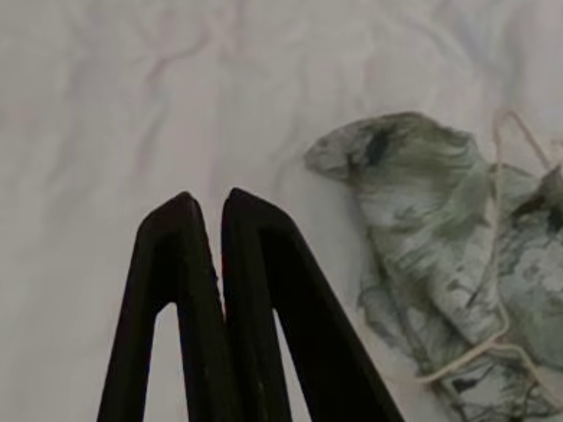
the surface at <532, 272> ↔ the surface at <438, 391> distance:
11 cm
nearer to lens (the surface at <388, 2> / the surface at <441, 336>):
The surface at <441, 336>
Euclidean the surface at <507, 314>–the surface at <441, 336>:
5 cm
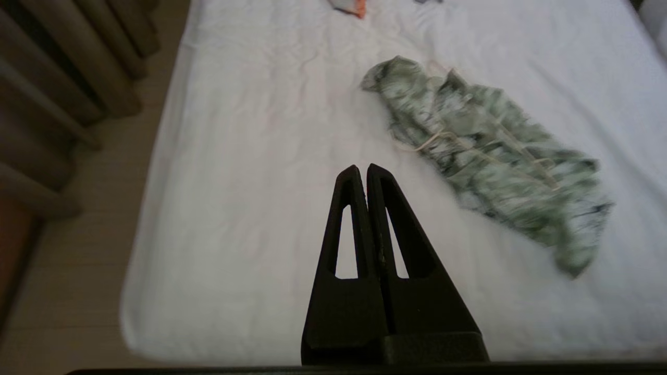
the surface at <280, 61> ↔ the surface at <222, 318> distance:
56 cm
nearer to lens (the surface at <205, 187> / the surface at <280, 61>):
The surface at <205, 187>
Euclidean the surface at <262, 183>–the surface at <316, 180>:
10 cm
